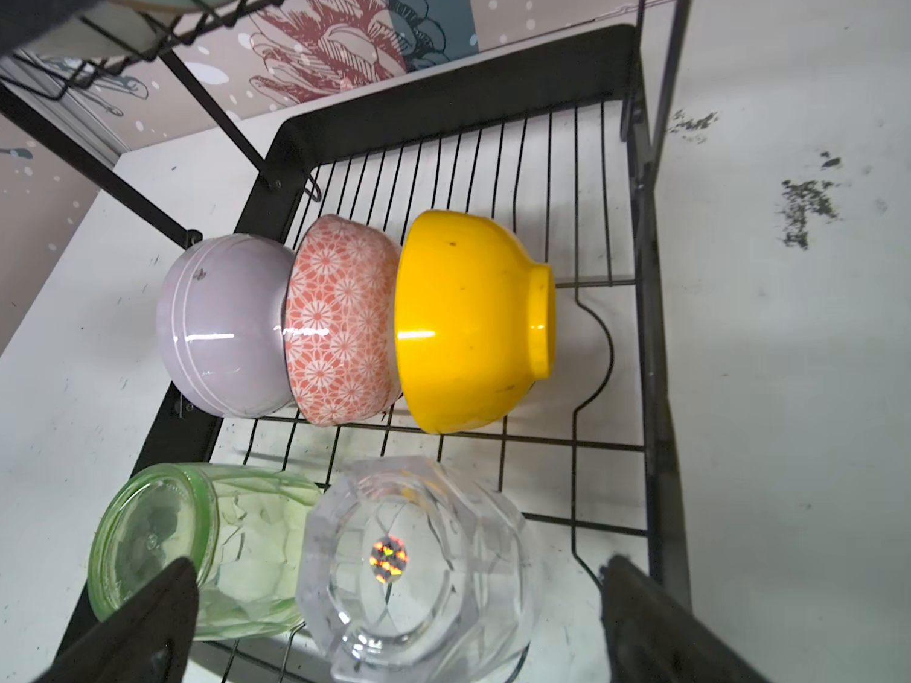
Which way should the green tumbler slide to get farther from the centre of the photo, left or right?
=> left
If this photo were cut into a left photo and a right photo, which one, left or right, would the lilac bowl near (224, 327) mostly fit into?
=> left
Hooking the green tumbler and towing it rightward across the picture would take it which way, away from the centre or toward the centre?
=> toward the centre
